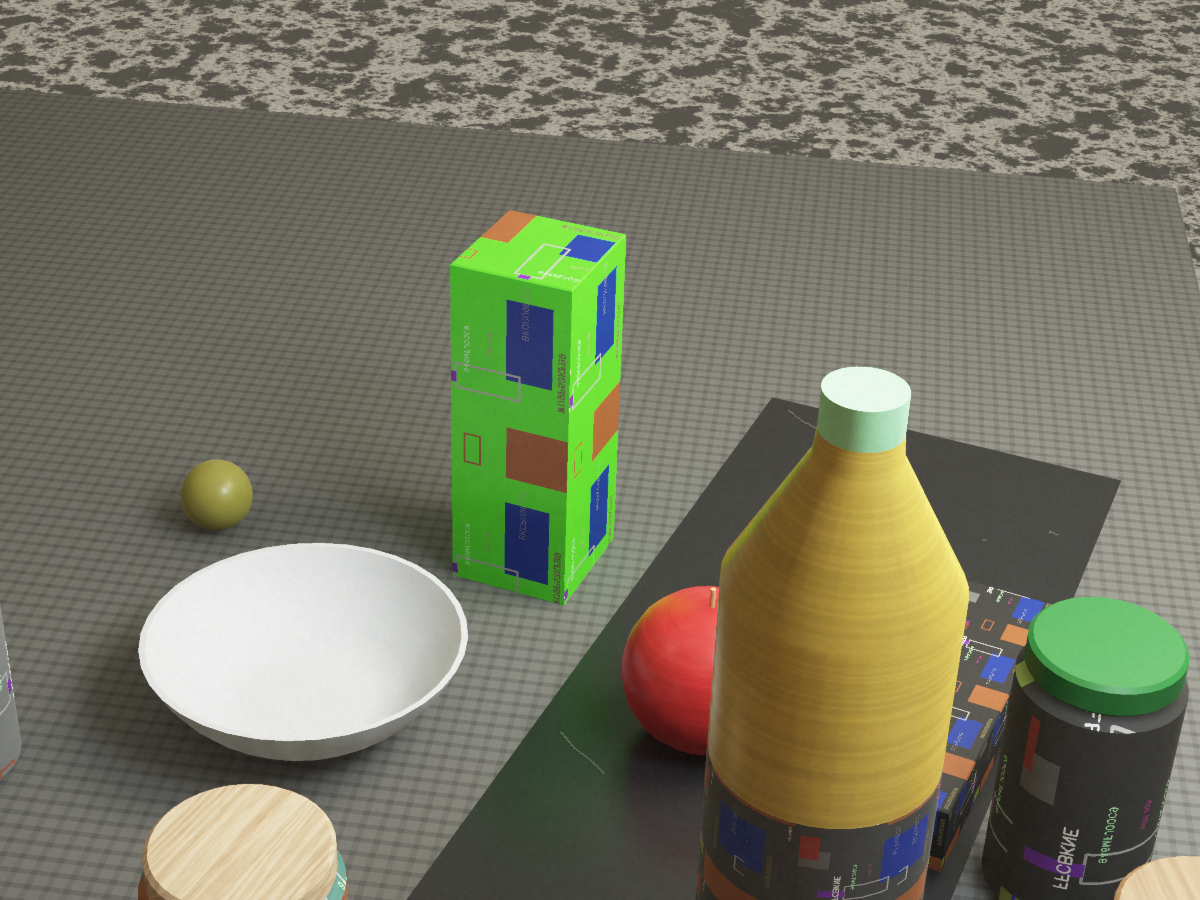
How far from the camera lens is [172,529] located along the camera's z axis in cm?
115.7

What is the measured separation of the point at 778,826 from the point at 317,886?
177 mm

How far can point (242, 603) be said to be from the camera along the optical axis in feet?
3.47

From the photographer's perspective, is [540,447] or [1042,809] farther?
[540,447]

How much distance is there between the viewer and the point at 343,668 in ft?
3.44

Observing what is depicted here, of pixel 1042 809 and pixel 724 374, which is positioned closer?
pixel 1042 809

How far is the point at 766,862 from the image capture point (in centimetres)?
75.1

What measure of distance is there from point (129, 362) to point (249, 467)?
0.501ft

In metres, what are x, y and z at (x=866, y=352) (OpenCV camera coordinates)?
(0.175, -0.064, 1.356)

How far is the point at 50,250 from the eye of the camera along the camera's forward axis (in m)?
1.45

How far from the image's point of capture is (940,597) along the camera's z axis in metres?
0.70

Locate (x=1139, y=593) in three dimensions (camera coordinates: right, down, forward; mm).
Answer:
(297, 79, 1133)

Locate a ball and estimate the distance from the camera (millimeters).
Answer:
(216, 494), 1132 millimeters

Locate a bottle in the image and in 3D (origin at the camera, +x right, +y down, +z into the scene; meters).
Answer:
(833, 669), at (0.079, 0.074, 0.697)

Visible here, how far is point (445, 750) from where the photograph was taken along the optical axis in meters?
1.00

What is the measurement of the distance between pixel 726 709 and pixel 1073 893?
243 millimetres

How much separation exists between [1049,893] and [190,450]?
0.58 m

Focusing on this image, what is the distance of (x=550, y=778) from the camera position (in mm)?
986

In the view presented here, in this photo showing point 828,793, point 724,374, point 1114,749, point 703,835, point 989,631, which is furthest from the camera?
point 724,374
